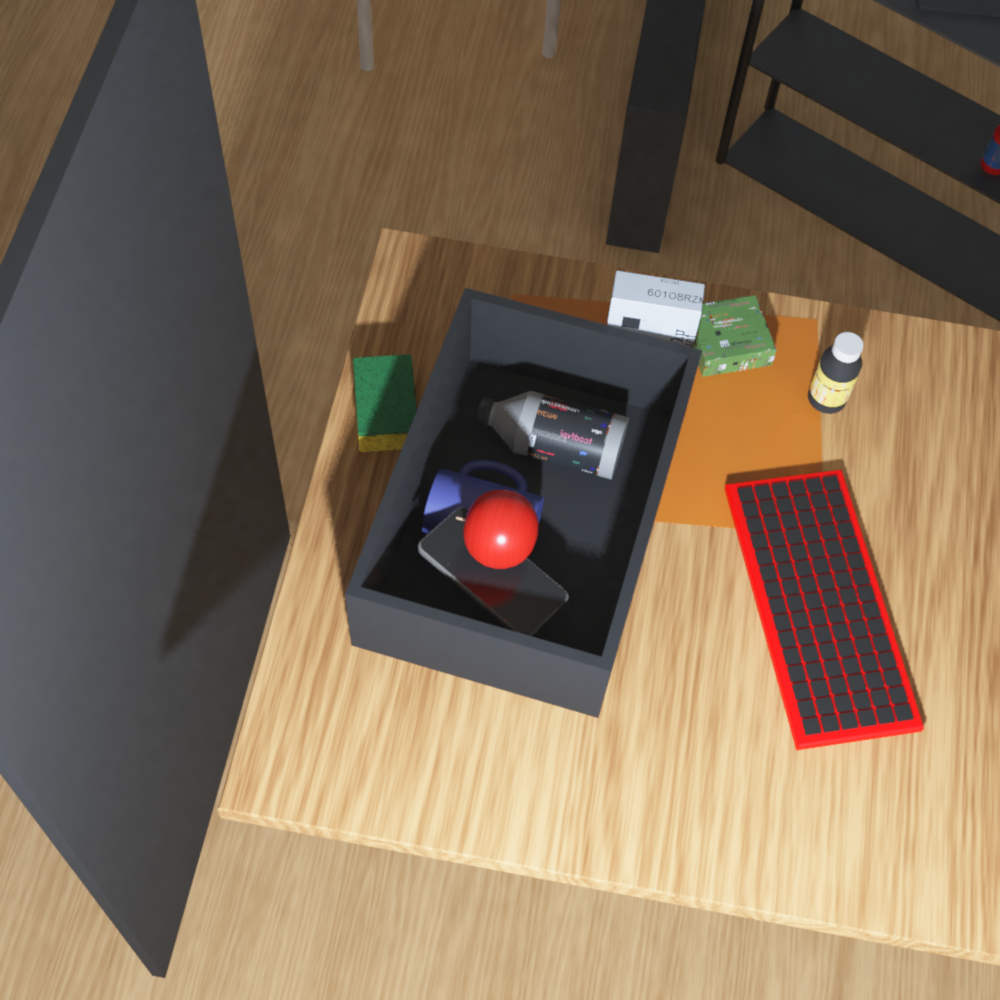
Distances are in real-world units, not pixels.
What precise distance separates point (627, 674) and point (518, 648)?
0.532ft

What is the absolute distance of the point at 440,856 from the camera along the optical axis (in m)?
1.45

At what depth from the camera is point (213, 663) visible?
216.5 cm

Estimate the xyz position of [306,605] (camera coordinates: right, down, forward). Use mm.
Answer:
(-199, 108, 1555)

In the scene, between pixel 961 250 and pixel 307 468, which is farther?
pixel 961 250

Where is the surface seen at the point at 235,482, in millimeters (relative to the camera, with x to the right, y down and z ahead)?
(-368, -24, 2105)

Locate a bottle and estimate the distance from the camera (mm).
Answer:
(836, 374), 1631 mm

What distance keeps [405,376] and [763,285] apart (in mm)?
1396

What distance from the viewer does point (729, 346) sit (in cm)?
169.5

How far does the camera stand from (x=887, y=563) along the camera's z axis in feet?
5.26

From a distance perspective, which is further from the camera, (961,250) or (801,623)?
(961,250)

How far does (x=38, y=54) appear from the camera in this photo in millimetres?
3100

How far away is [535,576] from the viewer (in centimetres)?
149.9

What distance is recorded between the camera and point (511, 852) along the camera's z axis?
4.713 feet

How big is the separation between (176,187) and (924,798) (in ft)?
3.24

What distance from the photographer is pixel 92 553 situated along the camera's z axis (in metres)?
1.54

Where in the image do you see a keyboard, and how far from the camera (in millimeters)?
(822, 611), 1554 millimeters

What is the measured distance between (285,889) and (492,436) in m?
0.96

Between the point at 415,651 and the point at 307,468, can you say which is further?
the point at 307,468
